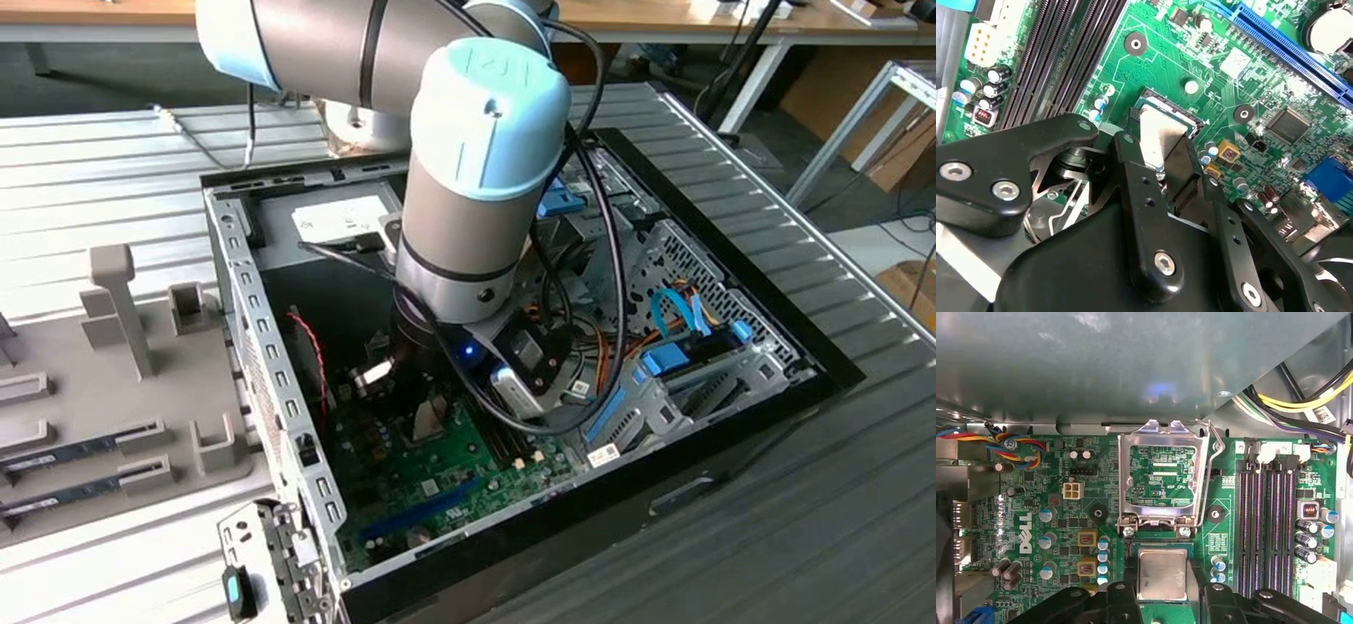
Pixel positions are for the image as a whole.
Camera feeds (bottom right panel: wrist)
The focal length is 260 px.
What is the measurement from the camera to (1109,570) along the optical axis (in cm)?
16.3

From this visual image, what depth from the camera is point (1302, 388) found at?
6.92 inches

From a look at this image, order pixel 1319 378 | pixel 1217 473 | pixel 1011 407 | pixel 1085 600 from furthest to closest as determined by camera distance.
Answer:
pixel 1319 378
pixel 1217 473
pixel 1011 407
pixel 1085 600

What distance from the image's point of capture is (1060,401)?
0.111m

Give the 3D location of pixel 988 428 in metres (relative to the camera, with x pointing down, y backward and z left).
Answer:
(-0.025, -0.146, 0.089)

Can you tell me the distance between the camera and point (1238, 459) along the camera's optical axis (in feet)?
0.536

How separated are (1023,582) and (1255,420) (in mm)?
187

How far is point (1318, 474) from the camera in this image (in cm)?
16.7

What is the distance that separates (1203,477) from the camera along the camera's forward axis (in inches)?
5.54

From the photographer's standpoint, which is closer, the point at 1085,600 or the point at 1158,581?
the point at 1085,600

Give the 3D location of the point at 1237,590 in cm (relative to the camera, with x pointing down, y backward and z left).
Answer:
(7.6, -16.1, -5.8)

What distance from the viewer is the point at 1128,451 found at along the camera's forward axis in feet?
0.457

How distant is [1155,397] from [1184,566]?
104mm

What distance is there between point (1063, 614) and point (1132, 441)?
0.085 meters

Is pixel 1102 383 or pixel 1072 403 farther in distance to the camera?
pixel 1072 403

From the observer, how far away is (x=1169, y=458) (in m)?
0.164

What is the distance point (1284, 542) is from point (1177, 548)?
0.223 feet
